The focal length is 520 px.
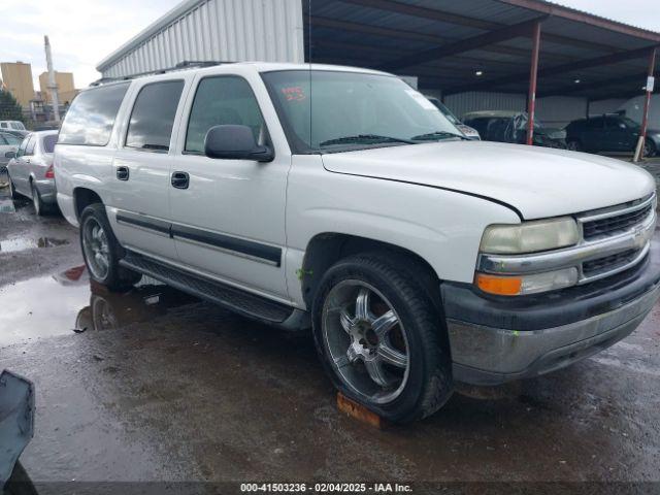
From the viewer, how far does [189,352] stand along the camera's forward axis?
3742mm

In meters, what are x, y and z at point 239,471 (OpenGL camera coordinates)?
(-0.42, -1.03, -2.41)

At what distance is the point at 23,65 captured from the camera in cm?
5953

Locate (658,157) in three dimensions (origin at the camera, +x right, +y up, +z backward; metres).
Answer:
(13.15, 3.61, -20.94)

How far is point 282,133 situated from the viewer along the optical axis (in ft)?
10.0

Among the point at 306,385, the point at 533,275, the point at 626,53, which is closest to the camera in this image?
the point at 533,275

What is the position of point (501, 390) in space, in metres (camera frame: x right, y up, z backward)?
(1.02, -0.85, -3.12)

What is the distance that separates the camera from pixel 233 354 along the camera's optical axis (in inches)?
145

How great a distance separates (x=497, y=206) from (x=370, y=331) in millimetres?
1023

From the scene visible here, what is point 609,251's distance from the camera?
2.41 m

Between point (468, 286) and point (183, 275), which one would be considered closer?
point (468, 286)

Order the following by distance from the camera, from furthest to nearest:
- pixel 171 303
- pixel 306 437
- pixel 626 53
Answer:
pixel 626 53 > pixel 171 303 > pixel 306 437

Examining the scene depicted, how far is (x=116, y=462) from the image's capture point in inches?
98.3

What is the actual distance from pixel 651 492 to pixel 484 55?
19.1 metres

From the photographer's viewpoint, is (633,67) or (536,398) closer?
(536,398)

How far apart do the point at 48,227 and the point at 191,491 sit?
25.8 feet

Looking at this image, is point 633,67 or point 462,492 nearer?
point 462,492

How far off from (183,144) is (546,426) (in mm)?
2927

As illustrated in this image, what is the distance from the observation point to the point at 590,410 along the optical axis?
2.88 meters

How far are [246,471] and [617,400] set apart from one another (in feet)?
6.89

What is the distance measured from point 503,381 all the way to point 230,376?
1.78 meters

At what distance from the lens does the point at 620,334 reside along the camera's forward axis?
253 centimetres

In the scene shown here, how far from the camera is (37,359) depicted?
3.69 m
